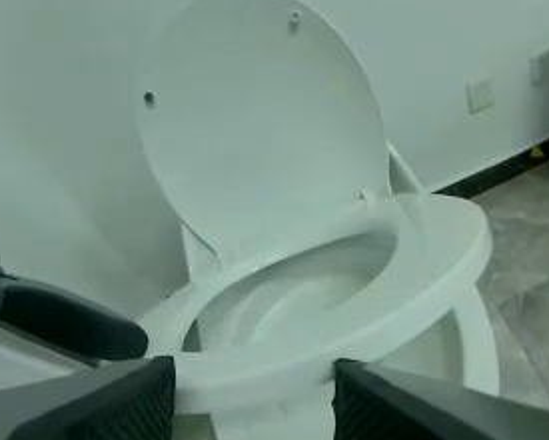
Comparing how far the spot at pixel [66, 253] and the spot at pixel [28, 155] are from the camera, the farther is the spot at pixel [66, 253].
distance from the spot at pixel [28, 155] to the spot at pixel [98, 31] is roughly 46.3 cm
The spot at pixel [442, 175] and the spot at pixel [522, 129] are 31.3 cm apart.
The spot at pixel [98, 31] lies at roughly 59.0 cm from the camera.
